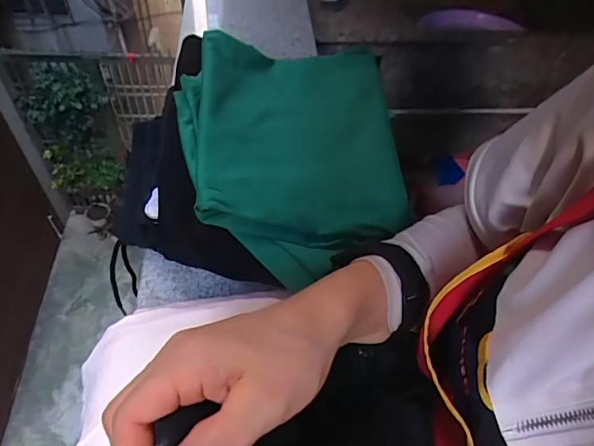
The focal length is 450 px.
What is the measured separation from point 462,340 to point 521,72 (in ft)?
3.892

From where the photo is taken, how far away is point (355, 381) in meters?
0.277

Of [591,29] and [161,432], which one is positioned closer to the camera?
[161,432]

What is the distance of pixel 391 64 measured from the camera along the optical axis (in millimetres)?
1114

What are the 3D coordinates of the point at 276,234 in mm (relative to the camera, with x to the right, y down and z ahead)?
(-15, 9, 345)

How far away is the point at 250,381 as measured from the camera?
7.58 inches

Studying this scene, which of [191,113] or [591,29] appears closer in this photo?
[191,113]

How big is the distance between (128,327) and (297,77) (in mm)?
275

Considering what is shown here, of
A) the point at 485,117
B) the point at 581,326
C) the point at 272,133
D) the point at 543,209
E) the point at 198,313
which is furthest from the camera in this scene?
the point at 485,117

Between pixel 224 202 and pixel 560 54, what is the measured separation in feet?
3.911

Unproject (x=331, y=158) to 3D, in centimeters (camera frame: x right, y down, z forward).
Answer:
(3.0, -5.5, 39.0)

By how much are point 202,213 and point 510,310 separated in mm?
208

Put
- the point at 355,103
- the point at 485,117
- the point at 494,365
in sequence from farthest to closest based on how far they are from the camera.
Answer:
the point at 485,117, the point at 355,103, the point at 494,365

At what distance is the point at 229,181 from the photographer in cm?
34.2

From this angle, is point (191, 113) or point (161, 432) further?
point (191, 113)

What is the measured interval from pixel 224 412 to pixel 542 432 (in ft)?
0.447

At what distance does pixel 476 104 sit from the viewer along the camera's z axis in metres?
1.245

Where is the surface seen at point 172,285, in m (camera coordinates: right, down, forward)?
(-0.107, 0.054, 0.388)

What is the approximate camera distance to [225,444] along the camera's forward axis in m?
0.182

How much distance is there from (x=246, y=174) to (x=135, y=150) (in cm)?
16.8

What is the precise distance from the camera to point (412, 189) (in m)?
1.600

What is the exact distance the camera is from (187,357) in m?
0.190

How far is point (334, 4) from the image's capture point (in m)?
1.293
